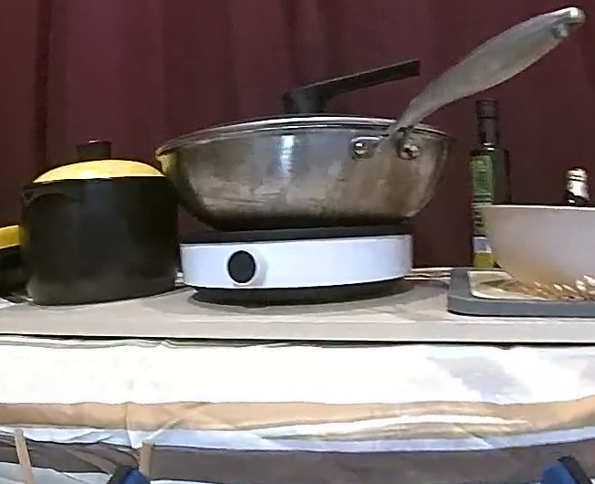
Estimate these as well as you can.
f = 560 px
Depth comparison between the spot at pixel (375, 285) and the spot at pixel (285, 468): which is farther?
spot at pixel (375, 285)
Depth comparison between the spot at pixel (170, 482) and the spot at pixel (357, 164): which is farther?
spot at pixel (357, 164)
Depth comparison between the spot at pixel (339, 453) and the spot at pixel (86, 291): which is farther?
spot at pixel (86, 291)
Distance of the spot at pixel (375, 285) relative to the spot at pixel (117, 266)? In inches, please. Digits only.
12.3
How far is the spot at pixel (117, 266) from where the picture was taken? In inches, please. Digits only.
25.7
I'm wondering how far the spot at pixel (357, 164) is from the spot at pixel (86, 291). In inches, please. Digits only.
14.4
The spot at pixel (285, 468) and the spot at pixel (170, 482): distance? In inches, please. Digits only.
3.9
